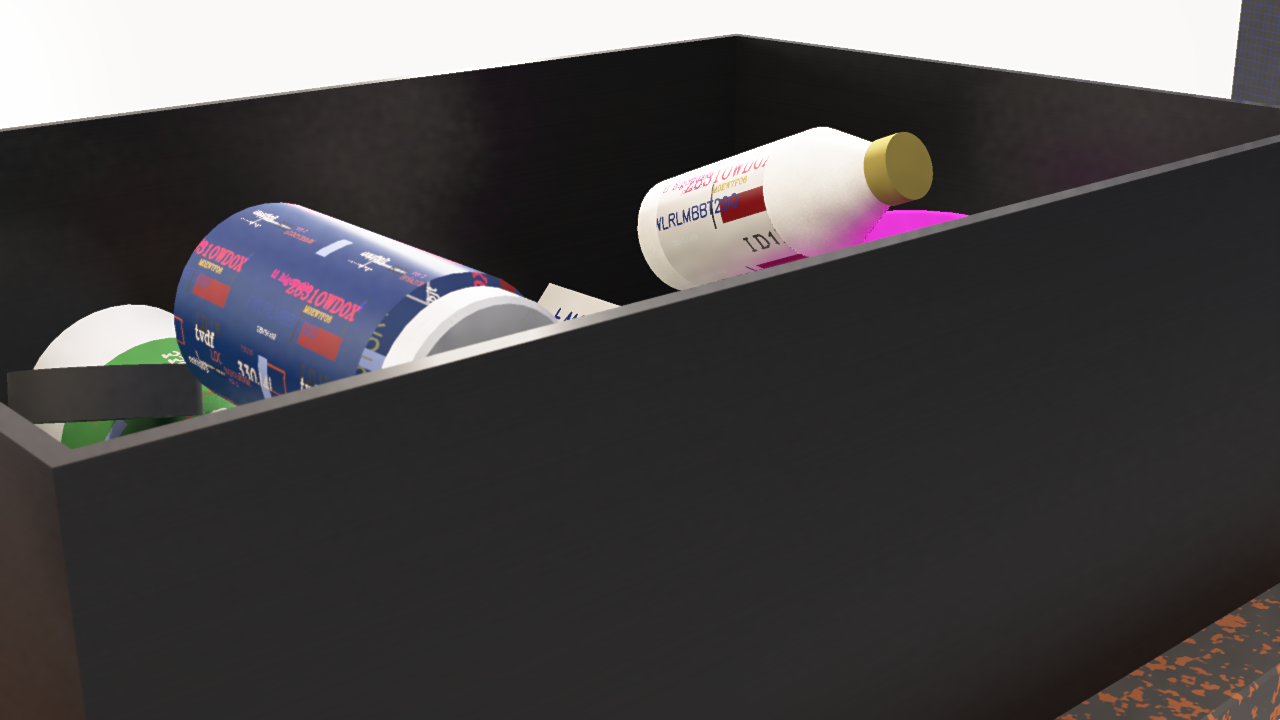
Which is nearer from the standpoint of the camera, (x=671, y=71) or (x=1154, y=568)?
(x=1154, y=568)

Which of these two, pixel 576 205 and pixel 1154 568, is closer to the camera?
pixel 1154 568

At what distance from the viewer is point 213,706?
1.265ft

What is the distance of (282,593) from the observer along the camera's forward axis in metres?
0.391

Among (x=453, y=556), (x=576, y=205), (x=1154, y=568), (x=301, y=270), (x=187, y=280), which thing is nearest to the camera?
(x=453, y=556)

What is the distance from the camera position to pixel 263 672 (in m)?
0.393

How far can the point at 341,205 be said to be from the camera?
2.739 ft

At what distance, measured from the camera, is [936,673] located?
0.592 metres

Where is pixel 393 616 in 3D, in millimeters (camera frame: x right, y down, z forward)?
(-63, 66, 416)

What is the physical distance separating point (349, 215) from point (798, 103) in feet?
0.943

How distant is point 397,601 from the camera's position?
0.415 m

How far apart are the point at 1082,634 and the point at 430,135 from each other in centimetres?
42.4

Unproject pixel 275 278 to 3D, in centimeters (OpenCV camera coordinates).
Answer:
(-11.2, -2.5, 49.9)

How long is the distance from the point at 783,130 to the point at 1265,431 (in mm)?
364

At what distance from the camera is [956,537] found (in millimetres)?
579

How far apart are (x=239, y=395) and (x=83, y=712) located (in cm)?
16.9

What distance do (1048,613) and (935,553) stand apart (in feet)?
0.292

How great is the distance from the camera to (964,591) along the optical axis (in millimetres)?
591

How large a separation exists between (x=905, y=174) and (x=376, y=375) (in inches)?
14.17

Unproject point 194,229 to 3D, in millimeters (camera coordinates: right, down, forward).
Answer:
(-216, -63, 783)

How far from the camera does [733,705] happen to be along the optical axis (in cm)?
51.7

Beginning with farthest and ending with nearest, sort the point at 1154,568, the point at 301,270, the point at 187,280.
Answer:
the point at 1154,568
the point at 187,280
the point at 301,270

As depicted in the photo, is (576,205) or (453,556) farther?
(576,205)
